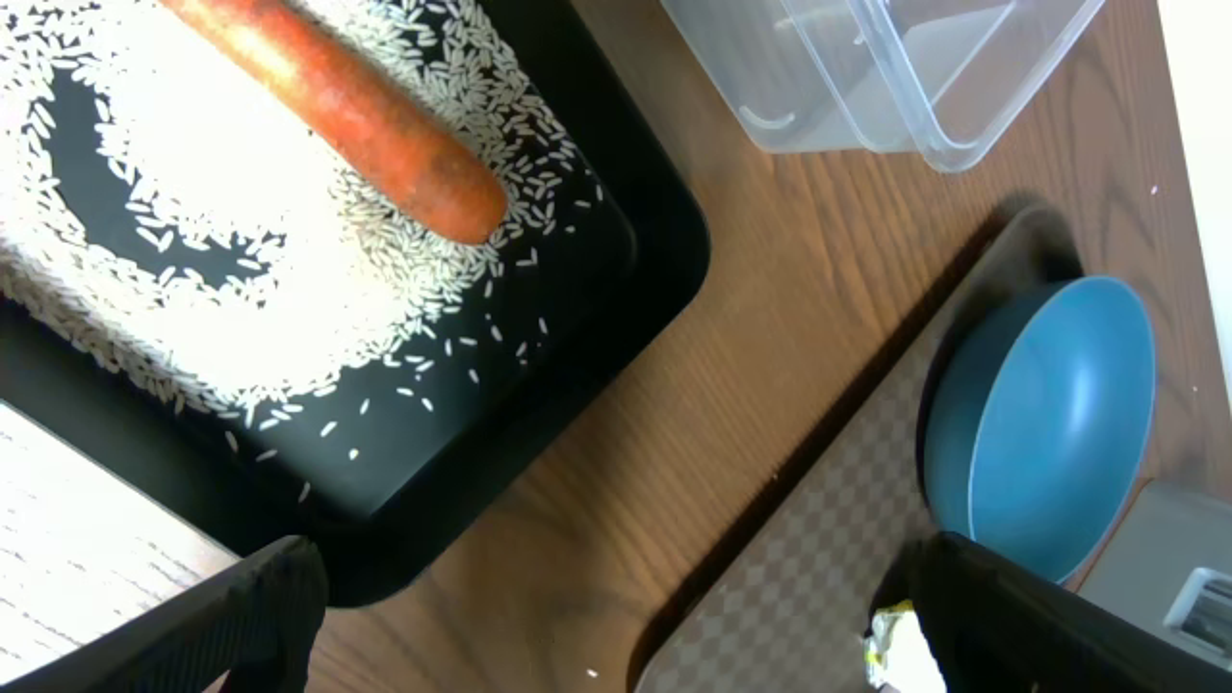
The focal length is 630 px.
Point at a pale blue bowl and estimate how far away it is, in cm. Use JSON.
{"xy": [1036, 432], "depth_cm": 43.0}
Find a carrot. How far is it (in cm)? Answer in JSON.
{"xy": [332, 87], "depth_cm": 18.1}
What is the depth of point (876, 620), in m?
0.378
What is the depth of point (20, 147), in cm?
17.0
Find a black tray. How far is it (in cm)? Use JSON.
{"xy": [382, 513], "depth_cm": 23.2}
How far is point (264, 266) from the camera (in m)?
0.201
